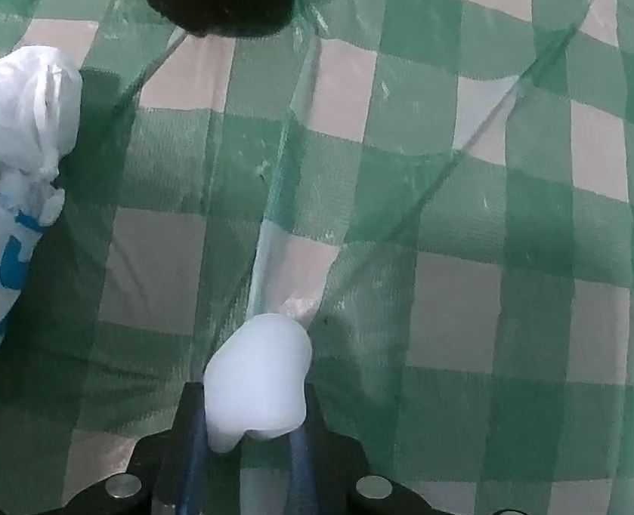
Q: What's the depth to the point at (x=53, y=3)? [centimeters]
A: Maybe 13.7 cm.
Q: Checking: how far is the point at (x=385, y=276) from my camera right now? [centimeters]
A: The camera is 13.7 cm from the point at (x=385, y=276).
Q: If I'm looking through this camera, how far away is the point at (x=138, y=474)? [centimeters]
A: 7.4 cm or so.
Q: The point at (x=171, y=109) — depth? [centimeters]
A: Roughly 13.8 cm.
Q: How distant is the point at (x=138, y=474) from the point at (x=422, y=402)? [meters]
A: Around 0.085 m, point to point.
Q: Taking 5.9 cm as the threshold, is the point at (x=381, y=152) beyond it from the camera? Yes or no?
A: yes
